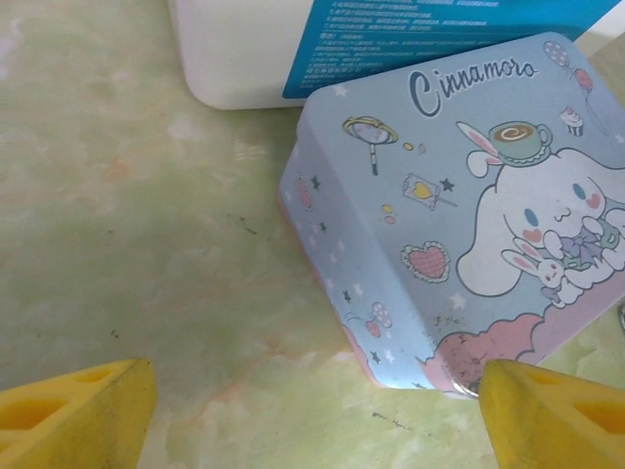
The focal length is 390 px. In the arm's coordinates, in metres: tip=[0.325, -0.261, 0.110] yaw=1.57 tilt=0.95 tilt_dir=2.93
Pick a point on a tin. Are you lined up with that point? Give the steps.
Tin: pixel (459, 194)
Spot straight below the gripper: (259, 375)
Gap right in the image ≈ 0.063 m
Gap up in the image ≈ 0.065 m
Image right, in the arm's axes = (cos(yaw), sin(yaw)) = (cos(1.57), sin(1.57)) = (0.001, 1.000)
Image up, in the arm's axes = (-sin(yaw), cos(yaw)) = (-1.000, 0.001)
Move = gap right * image right + gap up * image up = 0.063 * (0.001, 1.000) + 0.065 * (-1.000, 0.001) = (-0.065, 0.063) m
Target = tip + move = (0.325, -0.261) + (-0.065, 0.063) = (0.260, -0.198) m
Length of the move = sqrt((-0.065)^2 + 0.063^2) = 0.091 m
Lined up (within 0.02 m)? 0.091 >= 0.02, so no
